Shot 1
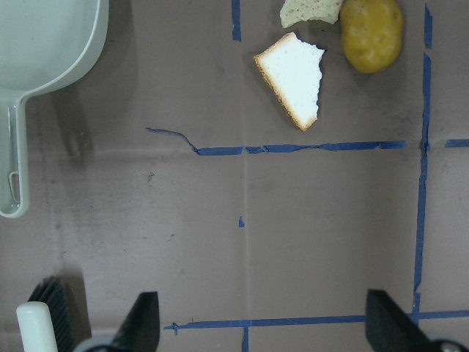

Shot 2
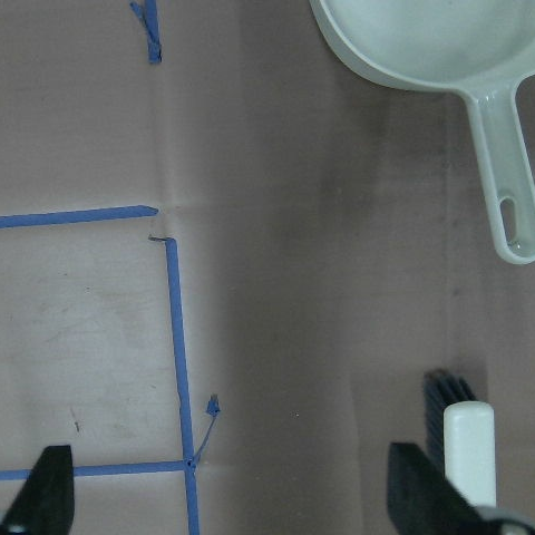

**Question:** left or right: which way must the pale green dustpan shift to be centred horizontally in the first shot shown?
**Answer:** right

